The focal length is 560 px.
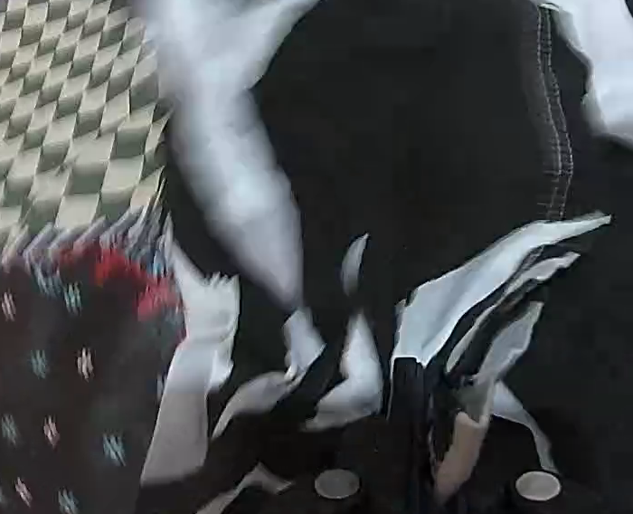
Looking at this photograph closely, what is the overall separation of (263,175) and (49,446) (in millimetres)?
97

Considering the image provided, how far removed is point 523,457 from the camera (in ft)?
0.28

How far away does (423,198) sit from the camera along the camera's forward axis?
0.12 metres

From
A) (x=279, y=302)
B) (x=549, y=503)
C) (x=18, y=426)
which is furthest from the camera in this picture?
(x=18, y=426)

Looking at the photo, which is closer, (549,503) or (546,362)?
(549,503)

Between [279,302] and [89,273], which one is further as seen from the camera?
[89,273]

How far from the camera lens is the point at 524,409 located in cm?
10.0

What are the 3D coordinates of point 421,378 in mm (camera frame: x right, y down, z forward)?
(20, 24, 106)

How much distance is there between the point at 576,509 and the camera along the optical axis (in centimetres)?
6.7

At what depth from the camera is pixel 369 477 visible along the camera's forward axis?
84mm

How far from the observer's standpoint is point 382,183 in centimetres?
12.5

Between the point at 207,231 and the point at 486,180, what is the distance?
0.06 meters

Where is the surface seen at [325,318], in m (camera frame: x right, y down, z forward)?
(0.002, 0.013, 0.116)

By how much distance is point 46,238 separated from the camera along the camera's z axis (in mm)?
169

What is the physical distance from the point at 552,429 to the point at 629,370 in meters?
0.02

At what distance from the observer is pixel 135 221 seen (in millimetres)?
164

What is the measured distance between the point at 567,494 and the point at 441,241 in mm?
63

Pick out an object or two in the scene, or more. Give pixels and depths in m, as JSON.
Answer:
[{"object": "black-and-white printed garment", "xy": [273, 36], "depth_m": 0.128}]
